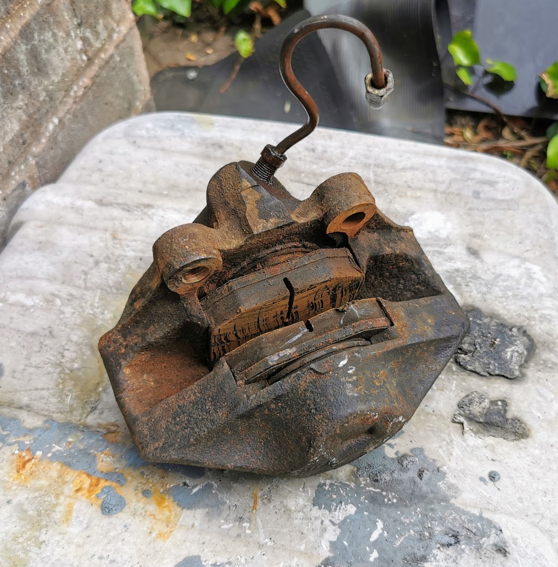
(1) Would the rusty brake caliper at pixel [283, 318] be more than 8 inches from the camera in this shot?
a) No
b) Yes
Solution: b
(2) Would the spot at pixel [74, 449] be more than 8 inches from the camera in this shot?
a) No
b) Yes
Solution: b
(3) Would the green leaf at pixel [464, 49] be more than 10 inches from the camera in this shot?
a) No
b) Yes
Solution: b
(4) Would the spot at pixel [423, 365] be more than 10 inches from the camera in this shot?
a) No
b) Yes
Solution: b
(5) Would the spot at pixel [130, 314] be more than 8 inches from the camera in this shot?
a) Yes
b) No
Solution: a
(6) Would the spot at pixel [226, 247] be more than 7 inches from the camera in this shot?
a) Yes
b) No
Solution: a
